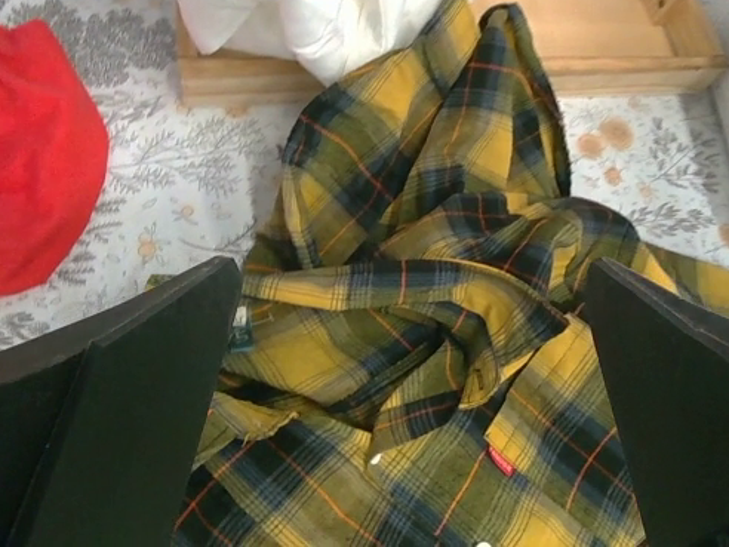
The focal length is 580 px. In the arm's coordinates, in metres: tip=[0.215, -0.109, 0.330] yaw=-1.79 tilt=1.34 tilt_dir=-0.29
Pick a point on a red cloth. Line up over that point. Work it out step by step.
Red cloth: pixel (27, 135)
Where the gripper would land: (309, 395)
Error right in the image ≈ -0.219 m
Error up in the image ≈ 0.180 m
Image right, in the arm's axes = (cos(yaw), sin(yaw)) = (cos(-1.79), sin(-1.79)) = (-0.217, -0.976)
Image up, in the arm's axes = (-sin(yaw), cos(yaw)) = (0.976, -0.217)
Move = error right * image right + error up * image up = -0.219 * (-0.217, -0.976) + 0.180 * (0.976, -0.217) = (0.223, 0.175) m
Target = tip + move = (0.215, -0.109) + (0.223, 0.175) = (0.438, 0.066) m
Length of the move = sqrt(0.223^2 + 0.175^2) = 0.283 m
Lined up to begin with (within 0.02 m)? 0.283 >= 0.02, so no
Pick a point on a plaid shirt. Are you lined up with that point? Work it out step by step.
Plaid shirt: pixel (415, 399)
Where the gripper would land: (309, 395)
Error right in the image ≈ 0.065 m
Error up in the image ≈ -0.003 m
Image right, in the arm's axes = (cos(yaw), sin(yaw)) = (cos(-1.79), sin(-1.79)) = (-0.217, -0.976)
Image up, in the arm's axes = (-sin(yaw), cos(yaw)) = (0.976, -0.217)
Move = error right * image right + error up * image up = 0.065 * (-0.217, -0.976) + (-0.003) * (0.976, -0.217) = (-0.017, -0.063) m
Target = tip + move = (0.215, -0.109) + (-0.017, -0.063) = (0.198, -0.172) m
Length of the move = sqrt((-0.017)^2 + (-0.063)^2) = 0.065 m
Lined up (within 0.02 m)? 0.065 >= 0.02, so no
